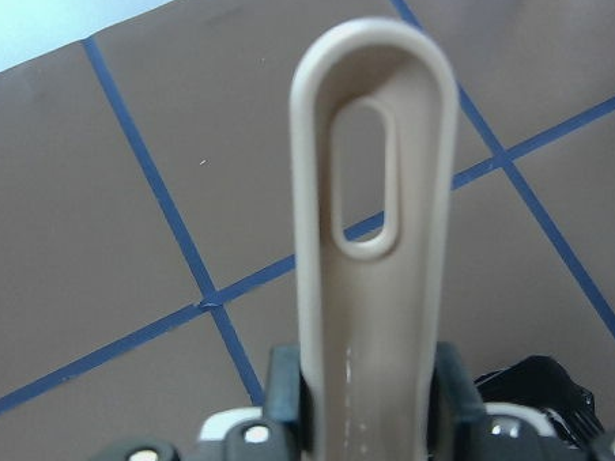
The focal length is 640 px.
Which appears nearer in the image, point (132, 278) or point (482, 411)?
point (482, 411)

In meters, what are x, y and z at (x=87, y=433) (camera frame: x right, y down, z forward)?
(-0.140, 0.129, 0.410)

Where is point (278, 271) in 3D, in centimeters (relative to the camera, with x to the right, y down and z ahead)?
(-2.0, 2.8, 44.1)

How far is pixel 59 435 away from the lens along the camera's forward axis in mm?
410

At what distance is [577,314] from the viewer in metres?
0.429

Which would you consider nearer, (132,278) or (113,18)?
(132,278)

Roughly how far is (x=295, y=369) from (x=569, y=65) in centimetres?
43.2

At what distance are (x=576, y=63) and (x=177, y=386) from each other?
38.1 centimetres

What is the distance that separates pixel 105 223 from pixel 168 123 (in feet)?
0.290

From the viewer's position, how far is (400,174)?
136 millimetres

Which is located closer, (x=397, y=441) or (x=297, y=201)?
(x=297, y=201)

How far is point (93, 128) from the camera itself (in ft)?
1.563

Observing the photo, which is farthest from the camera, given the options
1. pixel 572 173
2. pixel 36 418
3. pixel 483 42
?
pixel 483 42

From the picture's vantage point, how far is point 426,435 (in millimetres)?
148

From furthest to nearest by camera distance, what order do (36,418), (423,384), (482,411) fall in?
(36,418), (423,384), (482,411)

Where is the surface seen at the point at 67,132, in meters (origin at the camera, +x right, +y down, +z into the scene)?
(-0.179, -0.073, 0.475)

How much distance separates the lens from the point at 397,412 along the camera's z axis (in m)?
0.153

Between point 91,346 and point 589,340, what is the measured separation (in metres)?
0.333

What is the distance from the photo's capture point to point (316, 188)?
0.409 feet

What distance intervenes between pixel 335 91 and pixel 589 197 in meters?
0.387

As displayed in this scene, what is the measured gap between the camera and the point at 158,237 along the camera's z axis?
1.475 ft

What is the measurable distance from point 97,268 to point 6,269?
63 mm

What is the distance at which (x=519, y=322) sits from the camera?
0.428 metres
